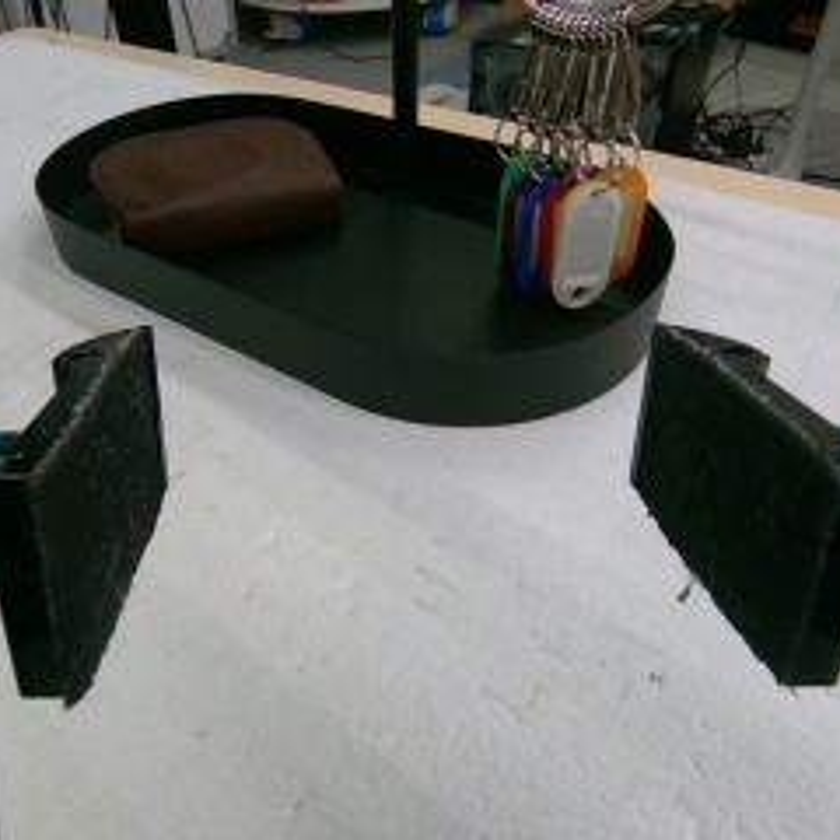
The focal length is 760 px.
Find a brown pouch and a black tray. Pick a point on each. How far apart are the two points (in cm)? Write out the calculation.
Brown pouch: pixel (211, 183), depth ≈ 33.0 cm
Black tray: pixel (372, 306), depth ≈ 30.8 cm
Gap across the image ≈ 8.9 cm
Depth gap = 33.0 - 30.8 = 2.2 cm
Total distance = √(gap across the image² + depth gap²) = √(8.9² + 2.2²) = 9.2 cm
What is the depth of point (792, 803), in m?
0.16
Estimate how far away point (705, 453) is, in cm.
9.4
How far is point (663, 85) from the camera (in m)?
1.52
